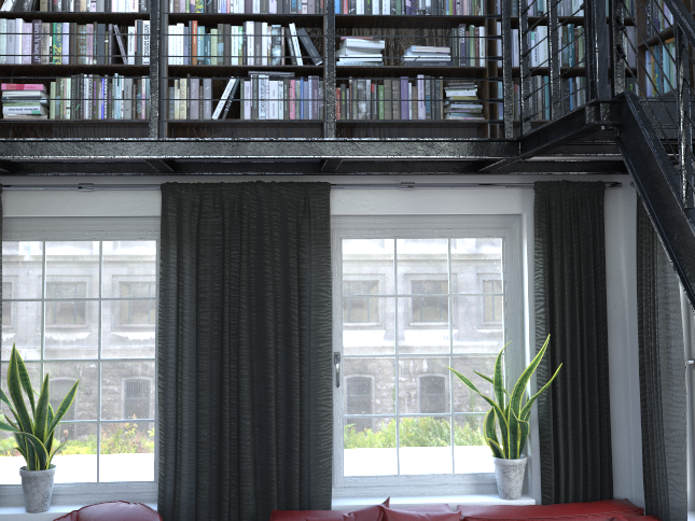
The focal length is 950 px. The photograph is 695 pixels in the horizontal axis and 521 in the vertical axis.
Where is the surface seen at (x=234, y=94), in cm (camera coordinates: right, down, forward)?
(-61, -90, 511)

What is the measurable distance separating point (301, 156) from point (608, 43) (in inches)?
78.8

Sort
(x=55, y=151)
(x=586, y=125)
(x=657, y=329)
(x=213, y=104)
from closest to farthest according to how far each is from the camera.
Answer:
(x=586, y=125), (x=55, y=151), (x=657, y=329), (x=213, y=104)

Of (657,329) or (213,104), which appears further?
(213,104)

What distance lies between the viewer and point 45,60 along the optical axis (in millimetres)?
5035

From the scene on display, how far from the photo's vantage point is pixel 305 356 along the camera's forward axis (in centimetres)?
534

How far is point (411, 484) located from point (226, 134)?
2255mm

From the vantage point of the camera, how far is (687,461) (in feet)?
17.1

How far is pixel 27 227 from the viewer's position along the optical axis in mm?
5415

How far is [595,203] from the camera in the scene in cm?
541

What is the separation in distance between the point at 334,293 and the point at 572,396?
145 cm

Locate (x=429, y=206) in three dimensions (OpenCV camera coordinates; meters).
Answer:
(0.47, -0.31, 5.46)

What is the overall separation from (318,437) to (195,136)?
1802 mm

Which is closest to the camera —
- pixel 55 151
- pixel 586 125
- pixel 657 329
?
pixel 586 125

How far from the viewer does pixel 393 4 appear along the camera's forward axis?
16.9 ft

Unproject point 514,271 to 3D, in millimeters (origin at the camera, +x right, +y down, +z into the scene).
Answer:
(978, 64, 5622)

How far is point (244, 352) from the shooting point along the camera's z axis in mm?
5252

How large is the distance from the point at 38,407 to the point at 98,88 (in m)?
1.72

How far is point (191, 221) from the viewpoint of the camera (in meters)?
5.27

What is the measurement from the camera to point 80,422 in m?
5.44

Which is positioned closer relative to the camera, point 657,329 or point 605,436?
point 657,329

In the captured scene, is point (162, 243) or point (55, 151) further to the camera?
point (162, 243)

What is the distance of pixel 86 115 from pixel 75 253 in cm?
85
